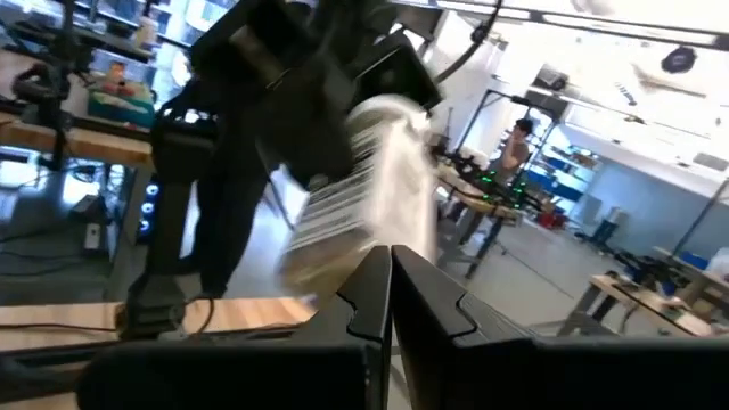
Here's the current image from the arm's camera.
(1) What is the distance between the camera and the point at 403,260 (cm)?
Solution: 9 centimeters
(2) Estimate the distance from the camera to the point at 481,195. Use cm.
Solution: 375 centimeters
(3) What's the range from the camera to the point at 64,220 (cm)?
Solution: 183 centimeters
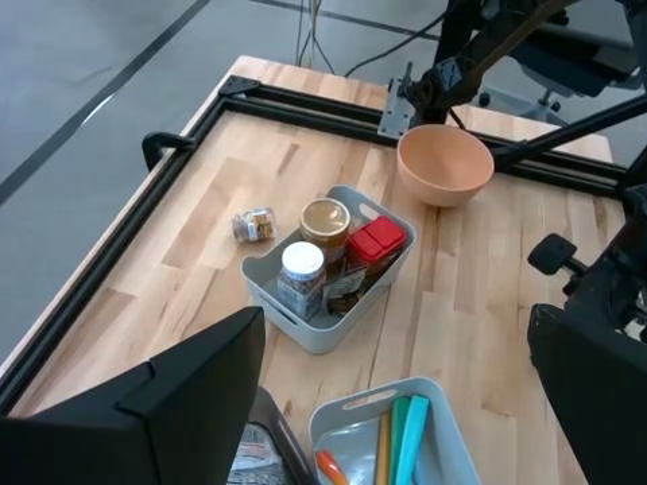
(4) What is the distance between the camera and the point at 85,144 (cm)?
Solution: 197 centimeters
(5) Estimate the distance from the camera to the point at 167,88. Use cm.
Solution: 224 centimeters
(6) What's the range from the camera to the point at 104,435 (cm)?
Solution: 5 centimeters
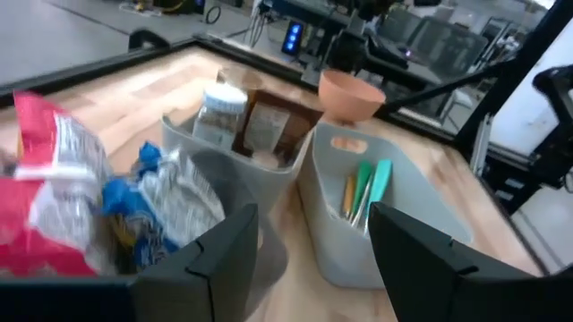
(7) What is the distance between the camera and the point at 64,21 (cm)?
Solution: 273 centimeters
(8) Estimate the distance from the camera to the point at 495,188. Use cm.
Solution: 77 centimeters
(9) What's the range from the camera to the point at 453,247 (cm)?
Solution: 7 centimeters
